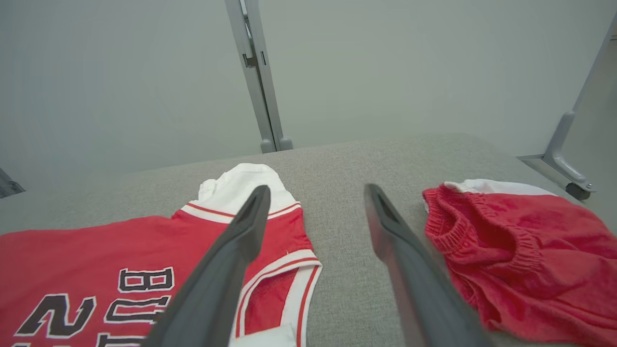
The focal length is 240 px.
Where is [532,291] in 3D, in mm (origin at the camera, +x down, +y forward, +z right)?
(91, 176, 173)

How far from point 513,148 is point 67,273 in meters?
1.19

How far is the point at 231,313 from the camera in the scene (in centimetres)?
6.7

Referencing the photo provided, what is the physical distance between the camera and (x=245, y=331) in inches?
7.57

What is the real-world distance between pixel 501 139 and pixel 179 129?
1098 millimetres

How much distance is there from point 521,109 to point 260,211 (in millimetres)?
1004

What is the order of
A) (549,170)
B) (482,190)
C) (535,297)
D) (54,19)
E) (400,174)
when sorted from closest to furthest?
(535,297), (482,190), (400,174), (54,19), (549,170)

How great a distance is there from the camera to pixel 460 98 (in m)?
0.74

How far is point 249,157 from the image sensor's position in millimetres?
458

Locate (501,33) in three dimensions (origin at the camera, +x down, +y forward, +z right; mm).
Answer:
(-387, 634, 533)

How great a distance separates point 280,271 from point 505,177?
333 millimetres

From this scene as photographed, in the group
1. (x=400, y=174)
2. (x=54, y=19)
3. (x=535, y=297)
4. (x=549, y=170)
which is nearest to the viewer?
(x=535, y=297)

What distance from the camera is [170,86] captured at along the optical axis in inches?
27.42

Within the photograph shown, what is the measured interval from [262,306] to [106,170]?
37.15 inches

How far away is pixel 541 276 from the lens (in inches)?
6.70

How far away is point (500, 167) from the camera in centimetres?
35.0

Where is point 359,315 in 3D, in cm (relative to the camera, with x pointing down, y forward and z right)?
(12.0, 20.0, 4.3)

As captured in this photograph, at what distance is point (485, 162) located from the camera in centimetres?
36.7

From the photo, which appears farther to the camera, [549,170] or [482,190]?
[549,170]

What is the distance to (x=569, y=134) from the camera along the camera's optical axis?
0.77 m

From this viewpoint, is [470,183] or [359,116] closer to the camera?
[470,183]

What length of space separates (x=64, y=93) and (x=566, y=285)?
1.11 metres

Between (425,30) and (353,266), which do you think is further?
(425,30)
